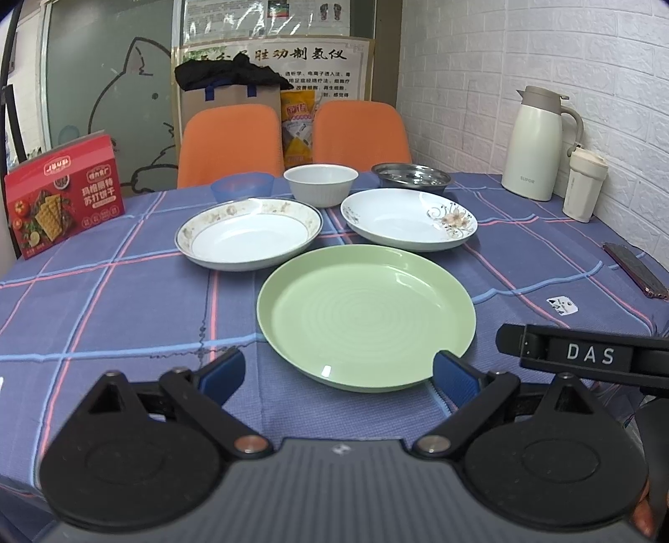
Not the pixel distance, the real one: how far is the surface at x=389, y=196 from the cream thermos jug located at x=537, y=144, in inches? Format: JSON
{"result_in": 15.2}
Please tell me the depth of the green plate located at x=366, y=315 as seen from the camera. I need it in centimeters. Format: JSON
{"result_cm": 26.1}
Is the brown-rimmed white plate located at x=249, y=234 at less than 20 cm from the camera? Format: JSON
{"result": false}
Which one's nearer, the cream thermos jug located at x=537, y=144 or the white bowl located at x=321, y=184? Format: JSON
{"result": "white bowl"}
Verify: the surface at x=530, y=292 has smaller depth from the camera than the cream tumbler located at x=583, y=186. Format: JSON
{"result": true}
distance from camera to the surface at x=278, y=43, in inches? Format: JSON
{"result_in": 42.7}
